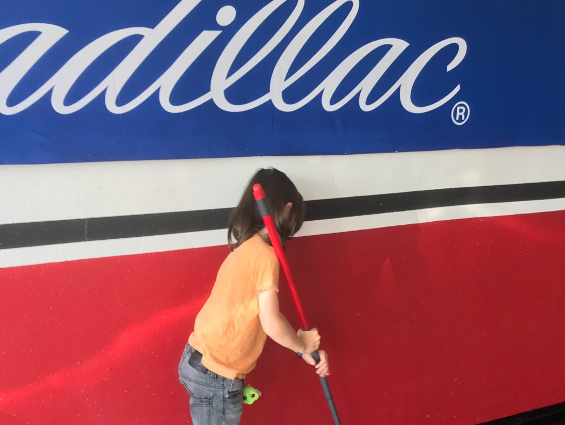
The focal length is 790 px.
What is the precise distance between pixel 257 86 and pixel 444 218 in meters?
0.93

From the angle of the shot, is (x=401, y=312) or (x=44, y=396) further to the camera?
(x=401, y=312)

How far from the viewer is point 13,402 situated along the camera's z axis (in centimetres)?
226

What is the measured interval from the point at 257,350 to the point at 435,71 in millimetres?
1177

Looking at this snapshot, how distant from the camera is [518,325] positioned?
321 cm

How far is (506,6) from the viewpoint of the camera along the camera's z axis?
114 inches

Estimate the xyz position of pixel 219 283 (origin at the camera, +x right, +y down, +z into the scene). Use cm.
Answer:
(-18, 21, 228)

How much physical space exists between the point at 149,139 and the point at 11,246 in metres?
0.49

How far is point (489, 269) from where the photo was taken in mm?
3080

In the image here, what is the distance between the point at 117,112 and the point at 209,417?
0.93 m

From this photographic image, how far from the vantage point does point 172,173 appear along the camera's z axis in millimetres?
2381

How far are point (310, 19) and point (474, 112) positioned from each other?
0.77 metres

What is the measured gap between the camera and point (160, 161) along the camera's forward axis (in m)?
2.36

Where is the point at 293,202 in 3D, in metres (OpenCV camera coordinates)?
(0.03, -0.03, 2.34)

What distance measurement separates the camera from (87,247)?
230 centimetres

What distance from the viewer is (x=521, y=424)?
3.27 m

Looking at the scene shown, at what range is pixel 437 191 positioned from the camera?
2882mm

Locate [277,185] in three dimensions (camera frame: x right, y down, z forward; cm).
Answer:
(-1, -8, 233)

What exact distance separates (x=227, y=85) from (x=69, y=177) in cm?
54

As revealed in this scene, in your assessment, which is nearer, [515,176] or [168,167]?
[168,167]
